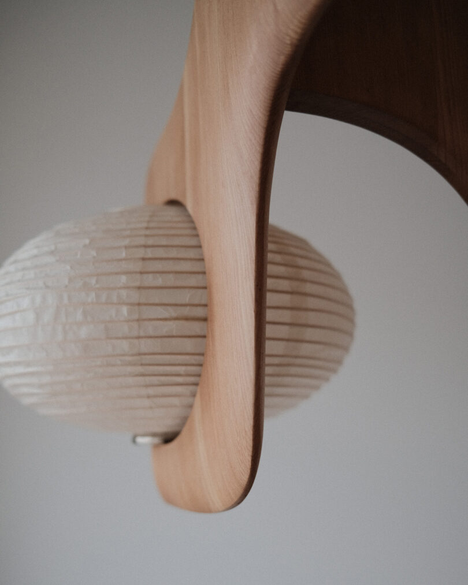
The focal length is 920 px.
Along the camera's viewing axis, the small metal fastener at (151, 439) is 0.777 m out.
